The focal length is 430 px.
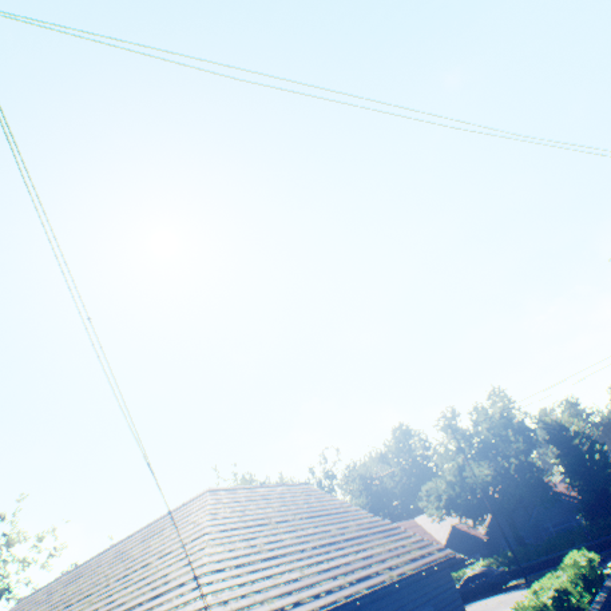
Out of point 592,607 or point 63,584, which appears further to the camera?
point 63,584

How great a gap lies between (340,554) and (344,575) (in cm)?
131

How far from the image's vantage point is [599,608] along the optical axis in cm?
1404

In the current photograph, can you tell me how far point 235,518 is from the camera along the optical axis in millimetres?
13324

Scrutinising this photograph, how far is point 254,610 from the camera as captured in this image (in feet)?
28.6

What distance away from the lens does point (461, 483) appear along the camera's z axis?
129 ft

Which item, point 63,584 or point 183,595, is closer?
point 183,595

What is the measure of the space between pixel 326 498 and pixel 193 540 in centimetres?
729

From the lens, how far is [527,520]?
144 feet

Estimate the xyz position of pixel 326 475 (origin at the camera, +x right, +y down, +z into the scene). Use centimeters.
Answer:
(262, 2052, 5278)

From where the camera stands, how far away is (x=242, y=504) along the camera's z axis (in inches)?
577

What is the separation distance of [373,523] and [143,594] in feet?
27.3

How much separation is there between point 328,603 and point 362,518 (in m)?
7.07

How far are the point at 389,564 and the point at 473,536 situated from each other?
39.2 meters

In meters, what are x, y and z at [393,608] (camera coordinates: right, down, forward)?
(2.31, 7.91, 11.42)

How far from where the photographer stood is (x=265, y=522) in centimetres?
1358

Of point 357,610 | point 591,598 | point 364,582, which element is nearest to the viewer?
point 357,610

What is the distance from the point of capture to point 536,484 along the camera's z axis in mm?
34656

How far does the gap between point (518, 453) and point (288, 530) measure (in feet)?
106

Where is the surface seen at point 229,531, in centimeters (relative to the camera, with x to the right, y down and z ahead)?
(-214, 631, 1222)

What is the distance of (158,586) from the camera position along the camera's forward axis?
10875 millimetres

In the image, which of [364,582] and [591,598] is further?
[591,598]

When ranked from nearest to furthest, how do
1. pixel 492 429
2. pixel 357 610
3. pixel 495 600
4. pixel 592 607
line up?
pixel 357 610, pixel 592 607, pixel 495 600, pixel 492 429
